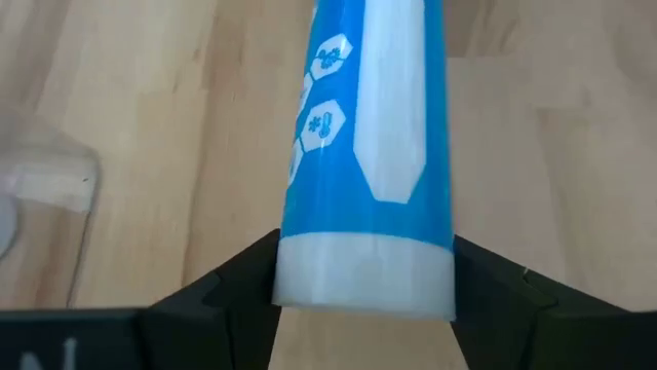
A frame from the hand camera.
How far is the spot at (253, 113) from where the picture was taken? About 19.5 centimetres from the camera.
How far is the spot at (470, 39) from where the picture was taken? About 19.6 centimetres from the camera.
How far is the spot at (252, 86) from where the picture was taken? About 20.0 centimetres from the camera.
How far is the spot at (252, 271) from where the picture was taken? About 7.4 centimetres from the camera.
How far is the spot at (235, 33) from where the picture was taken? About 21.3 centimetres from the camera.
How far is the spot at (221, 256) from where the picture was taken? About 17.3 centimetres from the camera.
